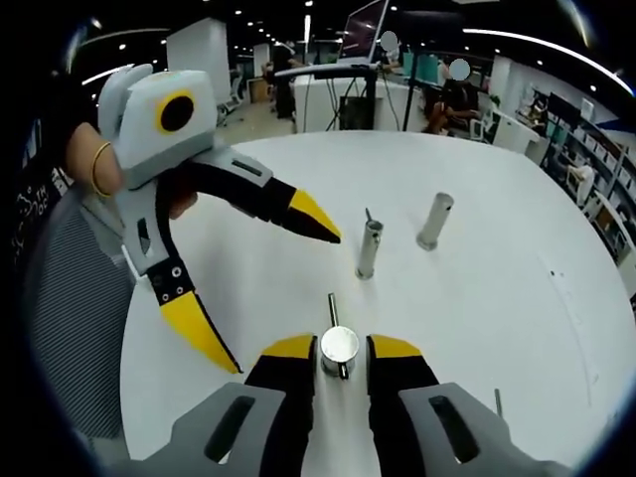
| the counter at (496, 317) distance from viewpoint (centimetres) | 15.8 |
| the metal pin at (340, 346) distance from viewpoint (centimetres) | 9.4 |
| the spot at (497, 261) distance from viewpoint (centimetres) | 20.5 |
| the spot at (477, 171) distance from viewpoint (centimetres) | 36.7 |
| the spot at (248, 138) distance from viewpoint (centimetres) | 245.1 |
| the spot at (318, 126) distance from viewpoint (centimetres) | 175.7 |
